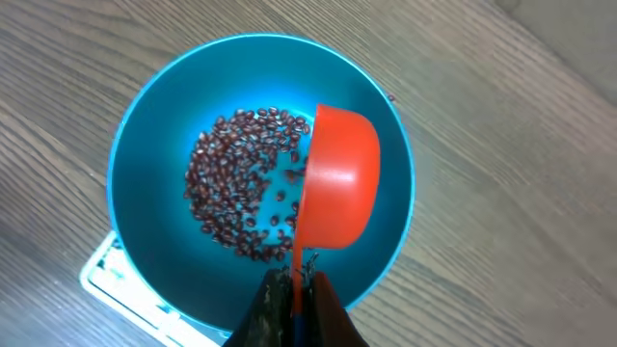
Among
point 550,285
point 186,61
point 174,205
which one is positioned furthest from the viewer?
point 550,285

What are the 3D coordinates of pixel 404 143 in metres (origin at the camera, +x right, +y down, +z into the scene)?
(0.057, -0.017, 0.181)

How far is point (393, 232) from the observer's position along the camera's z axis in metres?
0.184

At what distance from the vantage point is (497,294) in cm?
29.1

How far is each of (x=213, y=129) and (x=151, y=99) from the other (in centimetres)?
5.9

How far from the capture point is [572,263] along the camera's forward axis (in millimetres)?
304

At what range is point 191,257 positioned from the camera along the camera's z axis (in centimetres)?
20.2

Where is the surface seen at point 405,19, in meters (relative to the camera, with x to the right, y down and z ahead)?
(0.098, -0.149, 0.306)

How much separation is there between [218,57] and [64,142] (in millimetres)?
170

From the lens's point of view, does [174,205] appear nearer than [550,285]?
Yes

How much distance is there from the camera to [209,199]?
8.76 inches

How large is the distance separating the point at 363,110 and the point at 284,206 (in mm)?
91

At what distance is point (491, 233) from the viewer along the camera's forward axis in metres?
0.296

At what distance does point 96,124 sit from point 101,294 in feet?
0.447

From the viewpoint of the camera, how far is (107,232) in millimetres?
253

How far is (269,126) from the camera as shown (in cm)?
23.4

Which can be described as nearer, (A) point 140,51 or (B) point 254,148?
(B) point 254,148

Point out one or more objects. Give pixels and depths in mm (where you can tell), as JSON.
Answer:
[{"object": "beans", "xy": [231, 193], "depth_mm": 226}, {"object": "bowl", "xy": [145, 135], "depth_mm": 180}, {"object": "orange-red scoop", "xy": [336, 183]}]
